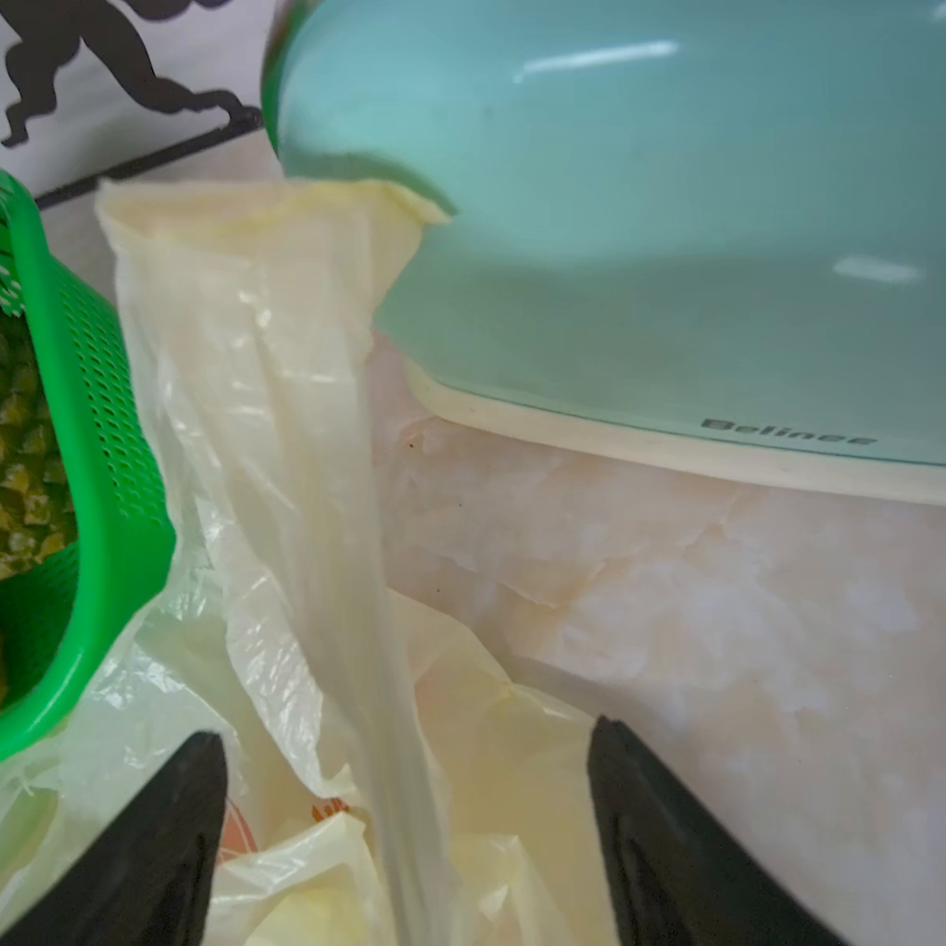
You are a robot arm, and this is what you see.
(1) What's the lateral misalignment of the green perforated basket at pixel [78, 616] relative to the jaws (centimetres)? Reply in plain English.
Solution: Centering the tool tip on the green perforated basket calls for a sideways translation of 12.0 cm left.
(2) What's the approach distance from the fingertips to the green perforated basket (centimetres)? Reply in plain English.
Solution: The forward distance from the fingertips along the approach axis to the green perforated basket is 8.5 cm.
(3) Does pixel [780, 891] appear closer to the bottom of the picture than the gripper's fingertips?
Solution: Yes.
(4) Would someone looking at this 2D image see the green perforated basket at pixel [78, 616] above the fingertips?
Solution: Yes.
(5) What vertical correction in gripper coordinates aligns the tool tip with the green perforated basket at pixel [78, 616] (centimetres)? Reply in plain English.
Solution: The up/down move of the end effector in its own frame that lines it up with the green perforated basket at pixel [78, 616] is 4.8 cm down.
